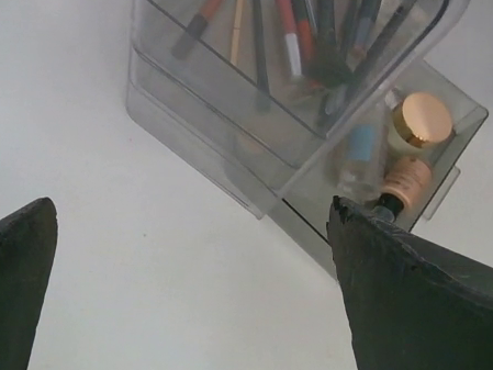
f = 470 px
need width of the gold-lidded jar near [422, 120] 67 millimetres
